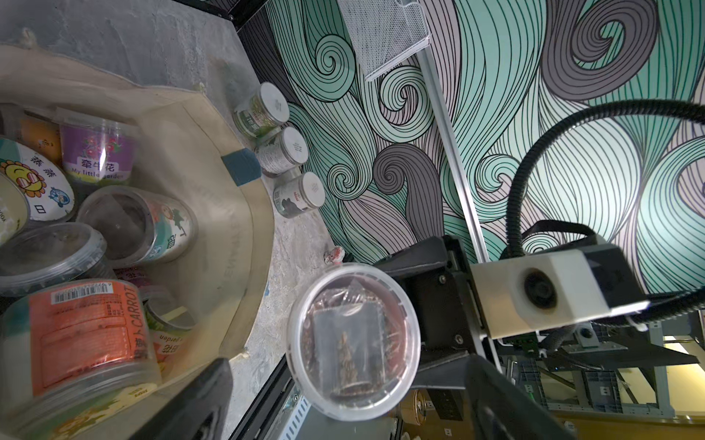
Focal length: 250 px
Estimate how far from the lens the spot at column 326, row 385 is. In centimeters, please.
Approximately 11.8 cm.
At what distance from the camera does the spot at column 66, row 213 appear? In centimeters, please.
Looks like 24.0 cm.
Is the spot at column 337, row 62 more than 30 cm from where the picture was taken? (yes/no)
Yes.
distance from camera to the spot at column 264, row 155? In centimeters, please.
Close to 57.8 cm.
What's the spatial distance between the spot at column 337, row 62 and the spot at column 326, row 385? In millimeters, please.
Somewhere around 713 mm.
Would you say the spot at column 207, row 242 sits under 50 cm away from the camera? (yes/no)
Yes.
